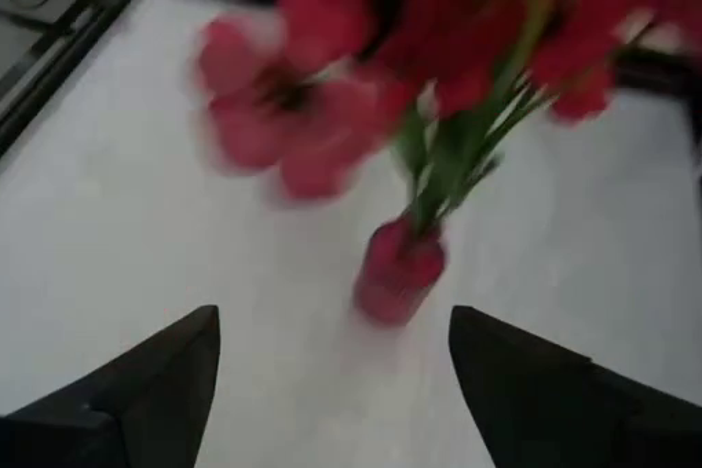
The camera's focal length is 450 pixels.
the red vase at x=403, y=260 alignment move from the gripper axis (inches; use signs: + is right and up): [2.5, -2.3]
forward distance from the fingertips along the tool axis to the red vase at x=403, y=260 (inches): 7.7
